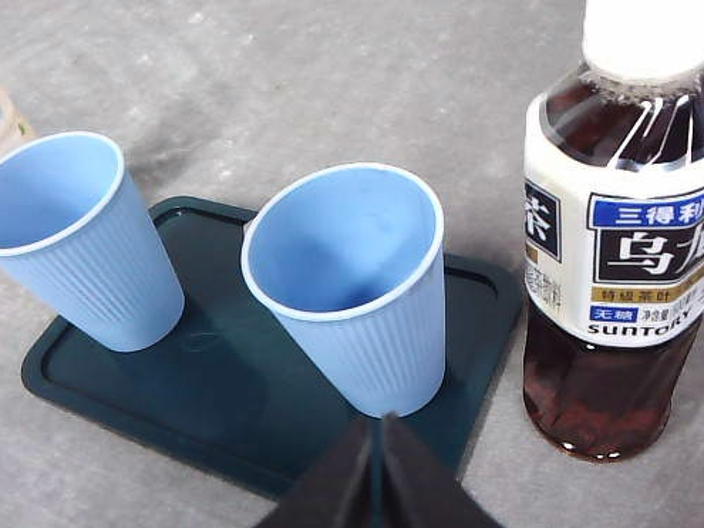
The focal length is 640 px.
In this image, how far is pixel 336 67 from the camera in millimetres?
516

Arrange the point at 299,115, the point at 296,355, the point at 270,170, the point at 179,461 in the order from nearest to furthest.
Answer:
the point at 179,461
the point at 296,355
the point at 270,170
the point at 299,115

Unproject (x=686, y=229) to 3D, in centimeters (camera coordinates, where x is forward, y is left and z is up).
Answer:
(16.4, -8.6, 0.9)

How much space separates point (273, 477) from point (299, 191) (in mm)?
138

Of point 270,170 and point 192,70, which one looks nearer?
point 270,170

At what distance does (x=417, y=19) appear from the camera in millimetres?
533

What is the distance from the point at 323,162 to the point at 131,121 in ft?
0.607

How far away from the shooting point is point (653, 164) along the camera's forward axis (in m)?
0.157

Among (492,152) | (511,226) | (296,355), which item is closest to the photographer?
(296,355)

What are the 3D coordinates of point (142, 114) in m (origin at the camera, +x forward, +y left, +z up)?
(0.537, 0.171, 0.122)

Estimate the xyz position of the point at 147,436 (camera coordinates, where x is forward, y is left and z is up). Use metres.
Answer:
(0.336, 0.106, -0.090)

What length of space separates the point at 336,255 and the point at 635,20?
0.185 metres

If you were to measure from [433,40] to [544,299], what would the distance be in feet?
1.140

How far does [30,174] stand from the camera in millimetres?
344

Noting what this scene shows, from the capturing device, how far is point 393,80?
1.604ft

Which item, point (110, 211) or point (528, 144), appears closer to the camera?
point (528, 144)

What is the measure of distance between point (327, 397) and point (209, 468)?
2.65 inches

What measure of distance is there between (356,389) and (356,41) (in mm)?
341

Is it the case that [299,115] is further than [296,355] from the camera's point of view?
Yes

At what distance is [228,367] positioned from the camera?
1.164ft

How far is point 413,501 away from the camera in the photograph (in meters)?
0.087

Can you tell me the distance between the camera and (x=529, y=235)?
0.200 m

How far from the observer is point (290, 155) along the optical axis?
46.2 cm
